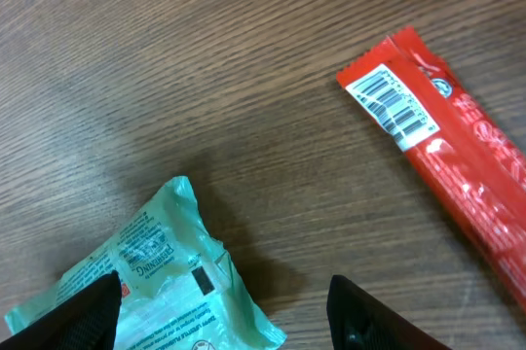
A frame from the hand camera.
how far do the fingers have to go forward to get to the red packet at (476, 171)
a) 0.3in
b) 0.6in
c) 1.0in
c)
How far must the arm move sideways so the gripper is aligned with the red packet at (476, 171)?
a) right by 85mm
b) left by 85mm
a)
